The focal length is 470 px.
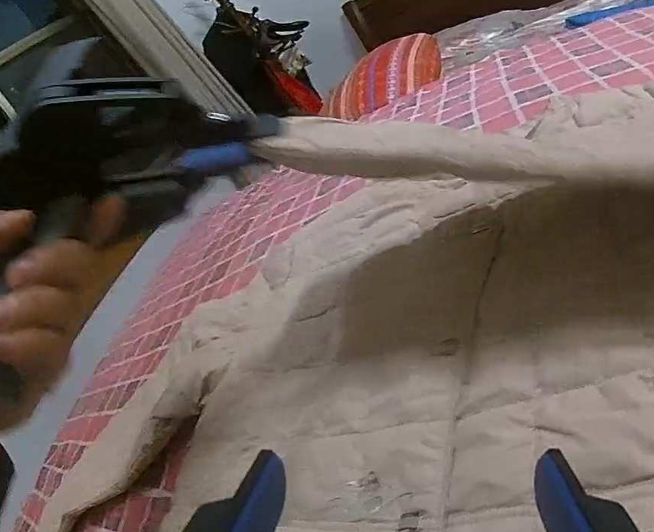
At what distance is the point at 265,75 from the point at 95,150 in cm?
254.6

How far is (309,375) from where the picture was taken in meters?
0.300

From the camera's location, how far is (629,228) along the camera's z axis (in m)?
0.202

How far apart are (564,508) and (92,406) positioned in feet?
2.459

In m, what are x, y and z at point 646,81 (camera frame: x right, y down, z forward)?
(0.287, -0.193, 0.342)

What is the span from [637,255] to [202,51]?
2.574 m

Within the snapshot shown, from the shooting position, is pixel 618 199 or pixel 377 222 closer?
pixel 618 199

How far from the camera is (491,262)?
25.8cm

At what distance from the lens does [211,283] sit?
2.167ft

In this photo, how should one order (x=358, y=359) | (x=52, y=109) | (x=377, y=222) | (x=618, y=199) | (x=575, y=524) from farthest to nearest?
(x=377, y=222)
(x=358, y=359)
(x=618, y=199)
(x=52, y=109)
(x=575, y=524)

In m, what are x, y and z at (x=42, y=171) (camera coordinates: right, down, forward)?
(-0.138, -0.050, 0.189)

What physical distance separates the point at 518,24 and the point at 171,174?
230.3 cm

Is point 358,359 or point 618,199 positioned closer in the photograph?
point 618,199

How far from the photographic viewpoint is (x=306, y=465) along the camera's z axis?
23.8 cm

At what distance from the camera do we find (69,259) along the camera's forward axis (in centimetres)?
20.1

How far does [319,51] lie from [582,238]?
3.139 metres

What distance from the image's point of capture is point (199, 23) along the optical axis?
2.386m

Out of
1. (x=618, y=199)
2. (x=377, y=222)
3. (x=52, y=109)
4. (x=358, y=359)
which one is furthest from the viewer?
(x=377, y=222)

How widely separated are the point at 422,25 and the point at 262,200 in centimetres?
231.4

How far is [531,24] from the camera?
1859mm

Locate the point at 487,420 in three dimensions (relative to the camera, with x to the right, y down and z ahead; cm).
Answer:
(6.8, 6.6, 18.3)

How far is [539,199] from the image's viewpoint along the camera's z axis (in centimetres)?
26.6

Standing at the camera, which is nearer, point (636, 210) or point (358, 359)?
point (636, 210)
